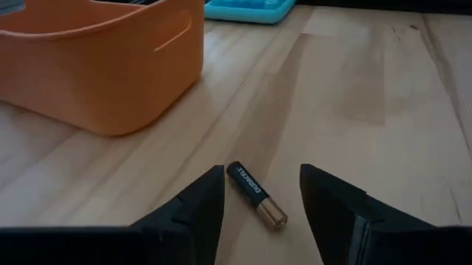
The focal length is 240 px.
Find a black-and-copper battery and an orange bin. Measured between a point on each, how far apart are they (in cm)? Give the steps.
Black-and-copper battery: pixel (271, 213), depth ≈ 11.5 cm
Orange bin: pixel (102, 59), depth ≈ 12.2 cm
Offset across the image ≈ 11.5 cm
Depth offset = 12.2 − 11.5 = 0.7 cm
Distance = √(offset across the image² + depth offset²) = √(11.5² + 0.7²) = 11.5 cm
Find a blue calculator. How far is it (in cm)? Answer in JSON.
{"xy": [259, 11], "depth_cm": 30.3}
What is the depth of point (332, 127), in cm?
16.8
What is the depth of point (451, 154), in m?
0.145
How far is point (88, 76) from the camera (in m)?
0.126
